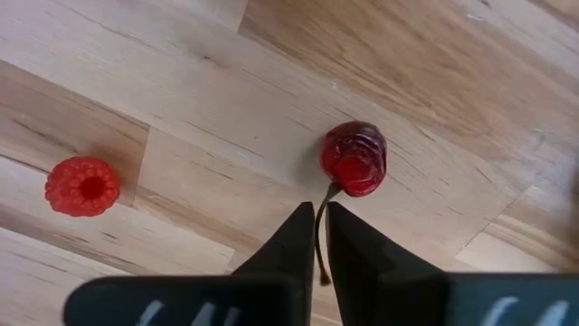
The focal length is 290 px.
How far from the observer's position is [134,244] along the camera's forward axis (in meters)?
0.14

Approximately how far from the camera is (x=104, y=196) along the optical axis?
0.11m

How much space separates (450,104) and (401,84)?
0.02 metres

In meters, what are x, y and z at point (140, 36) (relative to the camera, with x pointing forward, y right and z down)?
(0.094, -0.050, -0.041)

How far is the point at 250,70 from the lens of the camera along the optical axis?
9.7 cm

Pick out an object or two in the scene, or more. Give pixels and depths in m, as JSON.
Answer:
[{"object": "raspberry", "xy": [81, 185], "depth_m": 0.104}, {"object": "dark red cherry", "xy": [355, 158], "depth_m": 0.100}]

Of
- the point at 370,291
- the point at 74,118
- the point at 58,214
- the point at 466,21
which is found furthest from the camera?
the point at 58,214

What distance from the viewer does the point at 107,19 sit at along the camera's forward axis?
0.09 meters

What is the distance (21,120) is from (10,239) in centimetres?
7.3

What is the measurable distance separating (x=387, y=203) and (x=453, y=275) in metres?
0.09

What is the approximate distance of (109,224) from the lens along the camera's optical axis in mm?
136

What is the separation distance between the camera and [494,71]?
0.09 m

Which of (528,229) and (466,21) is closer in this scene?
(466,21)

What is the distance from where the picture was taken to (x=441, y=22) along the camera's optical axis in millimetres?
87

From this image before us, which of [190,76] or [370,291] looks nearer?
[370,291]

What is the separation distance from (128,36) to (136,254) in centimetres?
10.3

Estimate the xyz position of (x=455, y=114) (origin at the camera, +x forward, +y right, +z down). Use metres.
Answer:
(0.100, 0.055, -0.017)

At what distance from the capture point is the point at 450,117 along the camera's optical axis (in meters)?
0.10
